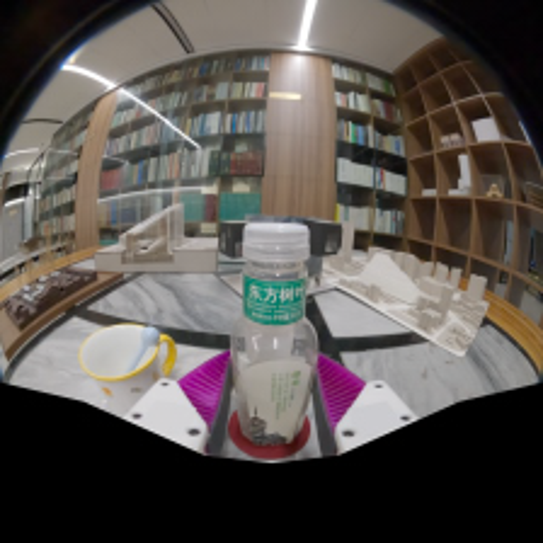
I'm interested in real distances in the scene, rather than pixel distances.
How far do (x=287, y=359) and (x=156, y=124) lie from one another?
2.877m

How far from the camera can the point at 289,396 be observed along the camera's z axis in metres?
0.123

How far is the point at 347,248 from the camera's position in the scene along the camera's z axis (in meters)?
0.982

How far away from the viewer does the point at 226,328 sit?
39.0 centimetres

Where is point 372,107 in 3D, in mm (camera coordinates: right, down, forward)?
(1195, -1943, 1715)

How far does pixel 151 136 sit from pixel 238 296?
2.546m

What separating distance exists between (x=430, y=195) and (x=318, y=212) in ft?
4.118

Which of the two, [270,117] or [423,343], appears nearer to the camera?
[423,343]

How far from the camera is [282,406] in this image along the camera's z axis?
0.125 metres

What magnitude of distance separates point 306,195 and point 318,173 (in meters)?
0.266

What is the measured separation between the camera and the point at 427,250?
1.993 m

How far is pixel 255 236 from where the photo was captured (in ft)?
0.358

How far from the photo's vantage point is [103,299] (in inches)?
17.27

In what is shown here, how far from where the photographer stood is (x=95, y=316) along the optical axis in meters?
0.353

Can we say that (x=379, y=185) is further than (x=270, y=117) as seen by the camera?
Yes

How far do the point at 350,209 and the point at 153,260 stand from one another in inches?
75.54

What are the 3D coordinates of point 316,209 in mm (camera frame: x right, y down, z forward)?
(443, -610, 2025)

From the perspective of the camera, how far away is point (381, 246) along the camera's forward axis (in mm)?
2500

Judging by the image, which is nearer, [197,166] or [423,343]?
[423,343]

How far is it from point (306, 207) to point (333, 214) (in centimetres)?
28.1

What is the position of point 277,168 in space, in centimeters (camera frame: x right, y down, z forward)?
(5.7, -102.2, 194.7)
